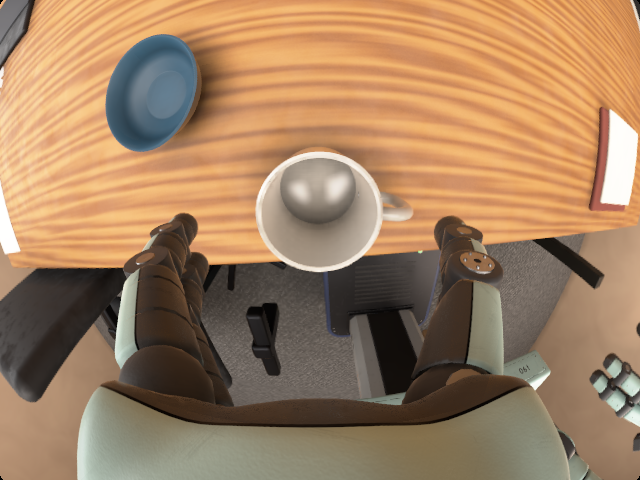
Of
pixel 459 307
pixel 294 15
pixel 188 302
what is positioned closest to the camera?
pixel 459 307

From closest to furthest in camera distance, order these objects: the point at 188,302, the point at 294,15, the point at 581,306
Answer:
the point at 188,302, the point at 294,15, the point at 581,306

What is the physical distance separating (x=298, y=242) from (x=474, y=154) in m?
0.23

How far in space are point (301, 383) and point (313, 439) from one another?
1.99m

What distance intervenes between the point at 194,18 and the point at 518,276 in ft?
6.49

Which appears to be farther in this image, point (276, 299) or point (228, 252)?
point (276, 299)

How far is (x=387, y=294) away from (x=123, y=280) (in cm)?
90.6

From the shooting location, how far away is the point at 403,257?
873mm

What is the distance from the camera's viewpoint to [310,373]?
160.0 cm

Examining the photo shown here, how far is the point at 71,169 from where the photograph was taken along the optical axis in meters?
0.21

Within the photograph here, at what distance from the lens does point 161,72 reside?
0.17 m

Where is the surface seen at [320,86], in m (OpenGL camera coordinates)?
(0.000, 0.150, -0.201)

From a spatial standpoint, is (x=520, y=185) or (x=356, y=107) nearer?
(x=356, y=107)

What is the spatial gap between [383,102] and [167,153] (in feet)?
0.79

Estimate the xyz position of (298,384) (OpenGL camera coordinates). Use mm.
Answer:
(-172, -1157, -1675)

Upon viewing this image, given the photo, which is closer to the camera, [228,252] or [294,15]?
[294,15]

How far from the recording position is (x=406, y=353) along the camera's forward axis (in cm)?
75.9

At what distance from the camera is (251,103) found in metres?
0.21

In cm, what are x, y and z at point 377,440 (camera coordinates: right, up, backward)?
(0.7, -2.5, -2.2)

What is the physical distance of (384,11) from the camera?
161mm

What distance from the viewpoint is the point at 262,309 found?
514 millimetres

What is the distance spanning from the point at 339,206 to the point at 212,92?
18.4cm

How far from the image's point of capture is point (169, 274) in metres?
0.08
